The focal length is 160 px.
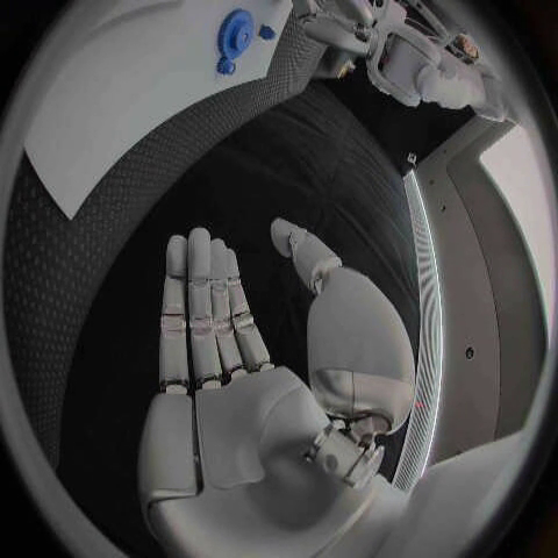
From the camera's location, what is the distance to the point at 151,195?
0.183m

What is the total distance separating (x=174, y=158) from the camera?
0.186 m

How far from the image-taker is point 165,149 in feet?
0.515

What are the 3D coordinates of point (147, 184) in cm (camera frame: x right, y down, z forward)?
(-17.8, -10.6, 16.1)

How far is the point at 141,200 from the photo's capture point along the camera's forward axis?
0.542 ft

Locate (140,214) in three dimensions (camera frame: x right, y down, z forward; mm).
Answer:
(-203, -78, 177)

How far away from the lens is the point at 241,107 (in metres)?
0.253

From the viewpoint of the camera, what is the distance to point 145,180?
0.509ft

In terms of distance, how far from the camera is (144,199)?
0.172 metres

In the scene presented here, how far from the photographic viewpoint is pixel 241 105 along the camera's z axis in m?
0.248

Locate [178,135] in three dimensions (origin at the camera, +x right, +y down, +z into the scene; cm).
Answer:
(-13.8, -16.4, 16.3)

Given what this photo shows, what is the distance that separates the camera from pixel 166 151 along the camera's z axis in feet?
0.530
